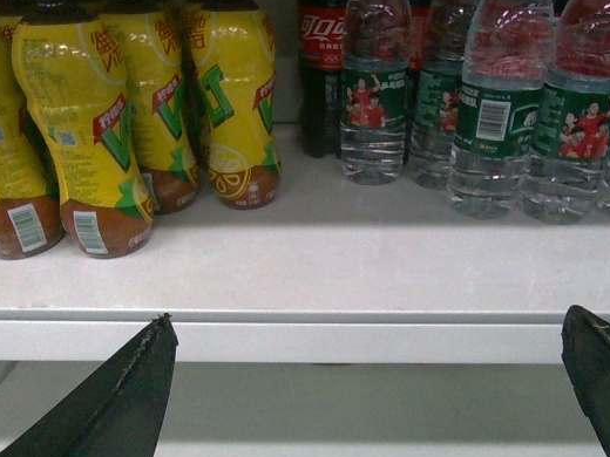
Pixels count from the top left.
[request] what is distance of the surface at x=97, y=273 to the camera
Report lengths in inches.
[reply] Looks like 13.9 inches.
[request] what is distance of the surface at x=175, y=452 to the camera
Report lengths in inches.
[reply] Looks like 19.9 inches.
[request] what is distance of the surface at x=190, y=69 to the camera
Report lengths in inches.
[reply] Looks like 15.7 inches.
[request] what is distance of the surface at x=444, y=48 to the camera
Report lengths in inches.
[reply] Looks like 15.9 inches.
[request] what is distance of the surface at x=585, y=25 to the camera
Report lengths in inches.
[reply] Looks like 12.9 inches.
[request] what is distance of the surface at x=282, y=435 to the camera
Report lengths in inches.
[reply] Looks like 20.4 inches.
